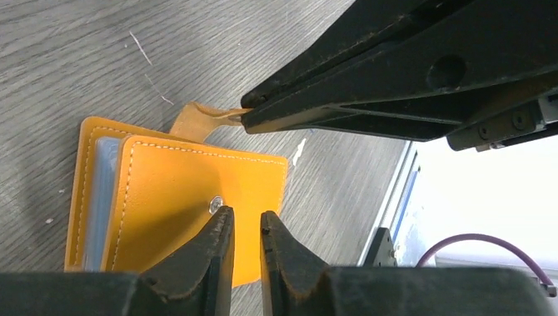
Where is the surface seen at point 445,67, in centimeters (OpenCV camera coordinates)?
(4.2, -2.3, 9.4)

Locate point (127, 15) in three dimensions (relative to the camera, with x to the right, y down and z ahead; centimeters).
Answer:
(-6.8, -6.4, 15.8)

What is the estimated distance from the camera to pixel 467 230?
64.0cm

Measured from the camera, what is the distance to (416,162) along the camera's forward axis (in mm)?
593

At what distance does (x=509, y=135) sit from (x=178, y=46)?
14.8 centimetres

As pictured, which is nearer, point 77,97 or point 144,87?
point 77,97

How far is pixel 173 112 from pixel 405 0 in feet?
0.388

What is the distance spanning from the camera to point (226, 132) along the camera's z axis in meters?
0.210

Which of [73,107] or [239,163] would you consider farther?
[239,163]

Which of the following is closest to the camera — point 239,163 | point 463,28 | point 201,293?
point 201,293

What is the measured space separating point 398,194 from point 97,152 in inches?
17.25

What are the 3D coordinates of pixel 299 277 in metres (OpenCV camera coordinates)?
(0.004, 0.025, 0.076)

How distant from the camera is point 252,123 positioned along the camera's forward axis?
14.1cm

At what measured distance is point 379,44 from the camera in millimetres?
108

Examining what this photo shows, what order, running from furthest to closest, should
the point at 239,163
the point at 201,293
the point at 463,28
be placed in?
the point at 239,163
the point at 463,28
the point at 201,293

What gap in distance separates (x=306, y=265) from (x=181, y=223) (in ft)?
0.227

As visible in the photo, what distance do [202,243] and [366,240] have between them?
32.7cm

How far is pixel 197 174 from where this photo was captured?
140 mm

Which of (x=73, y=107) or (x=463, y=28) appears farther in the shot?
(x=73, y=107)

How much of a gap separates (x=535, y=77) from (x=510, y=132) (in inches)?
1.04

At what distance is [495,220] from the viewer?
607 mm

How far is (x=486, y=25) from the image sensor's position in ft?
0.276

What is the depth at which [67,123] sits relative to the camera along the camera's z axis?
0.434ft
